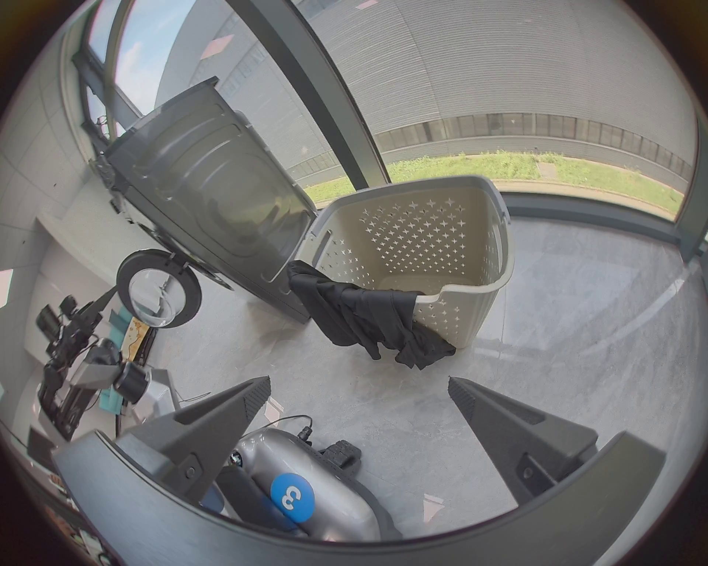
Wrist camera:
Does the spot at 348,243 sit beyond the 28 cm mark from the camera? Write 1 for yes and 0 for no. 1
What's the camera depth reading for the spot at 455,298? It's roughly 22.3 cm from the lens.
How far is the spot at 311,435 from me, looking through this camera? I'd estimate 50.9 cm.
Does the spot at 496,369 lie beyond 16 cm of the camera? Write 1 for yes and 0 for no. 1
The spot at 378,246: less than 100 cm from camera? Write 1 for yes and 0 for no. 1
